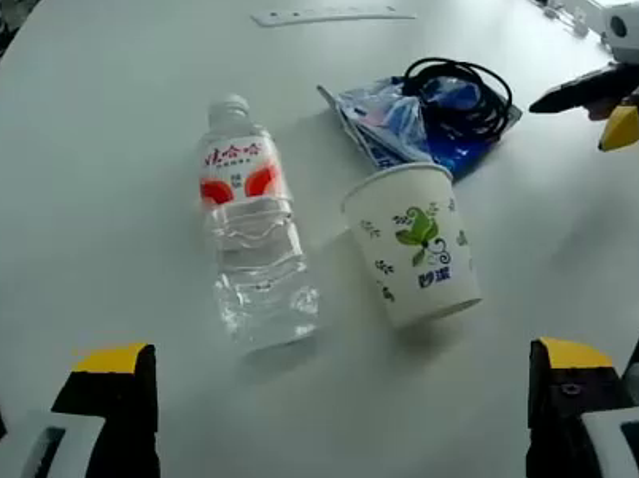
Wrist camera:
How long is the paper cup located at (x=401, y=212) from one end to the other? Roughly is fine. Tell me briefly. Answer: 85 millimeters.
